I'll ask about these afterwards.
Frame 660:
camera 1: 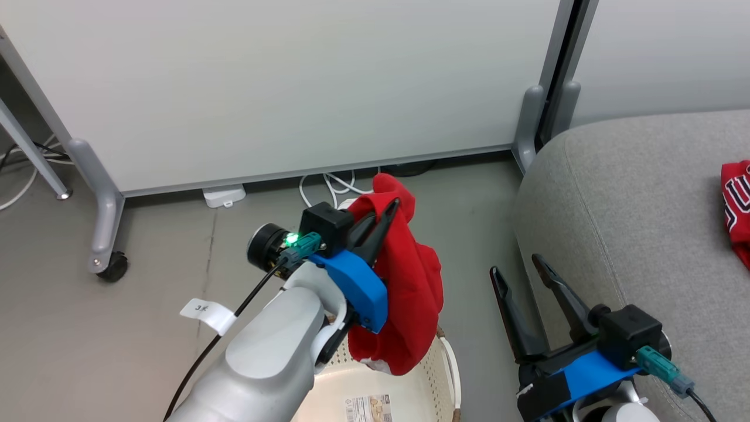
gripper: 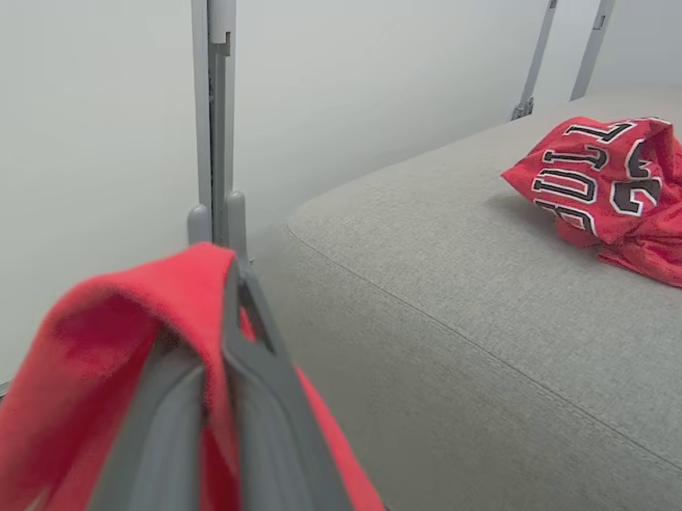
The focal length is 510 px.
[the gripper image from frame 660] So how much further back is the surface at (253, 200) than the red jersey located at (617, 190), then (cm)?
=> 40.7cm
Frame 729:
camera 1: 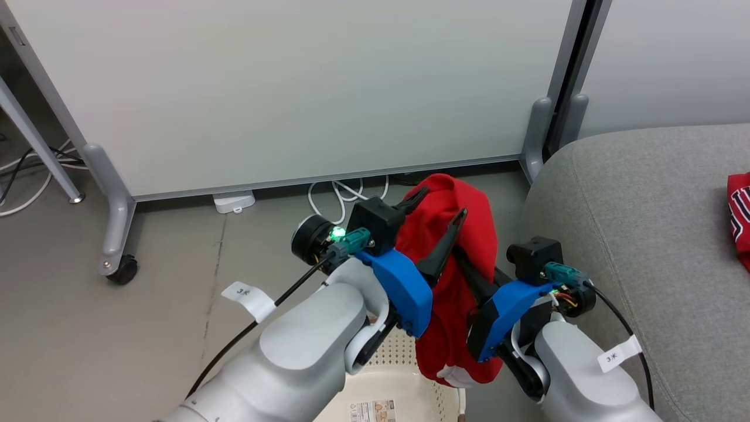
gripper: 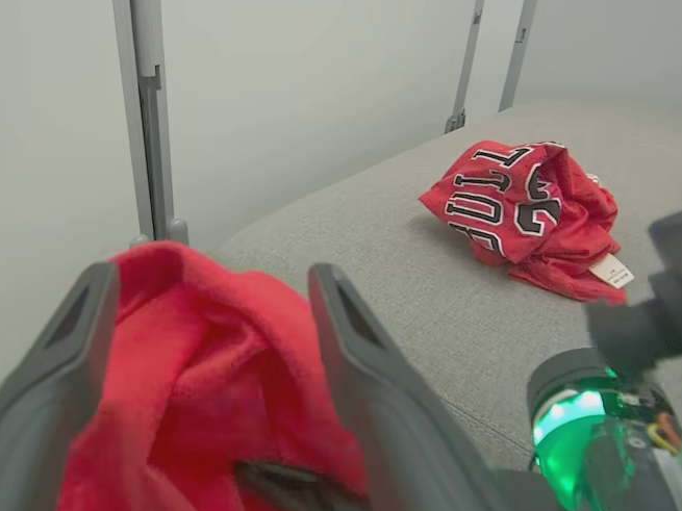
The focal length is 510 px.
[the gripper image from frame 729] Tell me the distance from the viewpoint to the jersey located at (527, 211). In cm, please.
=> 49.6cm
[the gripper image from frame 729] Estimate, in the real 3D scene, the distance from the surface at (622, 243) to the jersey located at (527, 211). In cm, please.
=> 15.6cm
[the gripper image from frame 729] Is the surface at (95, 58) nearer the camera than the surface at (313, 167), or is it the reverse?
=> the surface at (95, 58)
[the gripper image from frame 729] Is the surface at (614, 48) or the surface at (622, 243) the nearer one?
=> the surface at (622, 243)
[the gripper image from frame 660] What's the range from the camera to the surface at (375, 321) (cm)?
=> 48.8cm
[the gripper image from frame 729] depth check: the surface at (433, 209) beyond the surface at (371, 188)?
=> no
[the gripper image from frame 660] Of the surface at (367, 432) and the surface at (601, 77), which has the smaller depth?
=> the surface at (367, 432)
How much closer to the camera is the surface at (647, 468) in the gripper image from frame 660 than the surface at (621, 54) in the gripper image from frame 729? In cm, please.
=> 85.3cm
